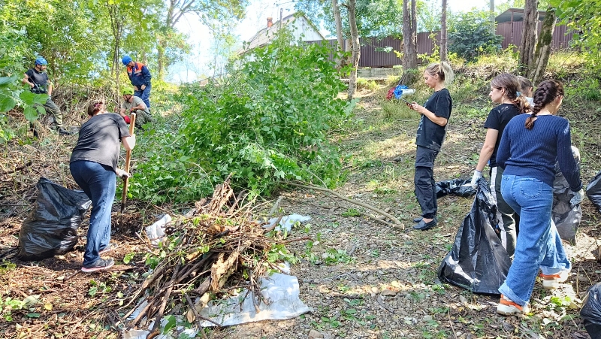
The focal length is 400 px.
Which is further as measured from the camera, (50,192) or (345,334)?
(50,192)

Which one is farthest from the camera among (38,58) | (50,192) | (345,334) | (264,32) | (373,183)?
(264,32)

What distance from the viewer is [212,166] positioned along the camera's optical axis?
5188 mm

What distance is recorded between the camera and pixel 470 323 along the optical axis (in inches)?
104

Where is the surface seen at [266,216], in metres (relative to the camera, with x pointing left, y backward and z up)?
(0.36, -4.29, -0.50)

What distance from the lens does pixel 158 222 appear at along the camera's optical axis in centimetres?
425

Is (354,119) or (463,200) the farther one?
(354,119)

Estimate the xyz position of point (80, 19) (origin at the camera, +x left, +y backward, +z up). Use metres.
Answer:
(5.89, -10.84, 4.03)

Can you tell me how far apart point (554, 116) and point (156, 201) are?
4.10m

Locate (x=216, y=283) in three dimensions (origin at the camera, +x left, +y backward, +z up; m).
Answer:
(0.59, -2.86, -0.81)

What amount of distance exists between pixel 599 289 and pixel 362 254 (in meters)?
1.79

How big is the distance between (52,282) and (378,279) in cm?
274

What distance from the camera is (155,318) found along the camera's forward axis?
107 inches

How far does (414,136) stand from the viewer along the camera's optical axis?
7594 mm

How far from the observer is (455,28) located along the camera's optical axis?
15523 mm

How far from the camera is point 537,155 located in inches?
99.9

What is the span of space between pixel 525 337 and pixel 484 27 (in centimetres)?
1502

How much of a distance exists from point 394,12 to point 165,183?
19220 mm

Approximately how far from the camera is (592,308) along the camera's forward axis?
223 centimetres

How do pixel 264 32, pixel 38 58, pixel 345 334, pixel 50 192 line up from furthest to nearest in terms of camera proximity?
1. pixel 264 32
2. pixel 38 58
3. pixel 50 192
4. pixel 345 334

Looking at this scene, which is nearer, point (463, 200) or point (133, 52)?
point (463, 200)

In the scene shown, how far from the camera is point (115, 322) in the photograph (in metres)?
2.88

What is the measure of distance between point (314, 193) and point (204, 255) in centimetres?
245
